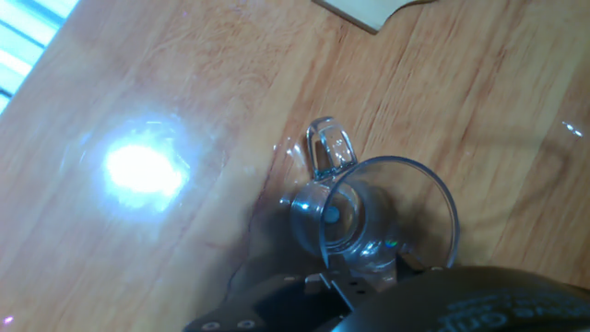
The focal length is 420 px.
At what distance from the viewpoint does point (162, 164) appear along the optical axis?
0.345 m

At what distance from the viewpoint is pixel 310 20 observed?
38.2 centimetres

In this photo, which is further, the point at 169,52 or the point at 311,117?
the point at 311,117

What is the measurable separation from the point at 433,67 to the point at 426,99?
32 mm

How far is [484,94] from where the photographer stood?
0.424 m

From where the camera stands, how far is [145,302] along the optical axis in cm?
33.8

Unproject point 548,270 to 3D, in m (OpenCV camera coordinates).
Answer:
(0.259, 0.108, 0.438)

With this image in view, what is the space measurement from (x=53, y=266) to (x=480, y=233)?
38.3 centimetres

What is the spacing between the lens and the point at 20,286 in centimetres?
31.6

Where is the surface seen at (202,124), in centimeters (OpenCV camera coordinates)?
(-8.4, -3.7, 35.5)

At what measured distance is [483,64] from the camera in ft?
1.395

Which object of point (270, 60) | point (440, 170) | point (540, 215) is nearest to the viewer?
point (270, 60)

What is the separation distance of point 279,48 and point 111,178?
18.0 centimetres

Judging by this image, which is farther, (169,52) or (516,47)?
(516,47)

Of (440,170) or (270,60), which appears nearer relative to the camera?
(270,60)

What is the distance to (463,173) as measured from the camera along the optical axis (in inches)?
16.38

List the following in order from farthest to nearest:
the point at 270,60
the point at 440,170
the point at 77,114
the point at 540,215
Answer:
1. the point at 540,215
2. the point at 440,170
3. the point at 270,60
4. the point at 77,114

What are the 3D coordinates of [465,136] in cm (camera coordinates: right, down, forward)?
(16.4, -3.2, 41.7)

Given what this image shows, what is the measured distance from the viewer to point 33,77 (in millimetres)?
325

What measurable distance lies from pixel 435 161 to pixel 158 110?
0.261 m

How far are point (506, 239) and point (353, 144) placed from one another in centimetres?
19.0

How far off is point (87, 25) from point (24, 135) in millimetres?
99

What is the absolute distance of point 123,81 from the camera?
34.1 cm
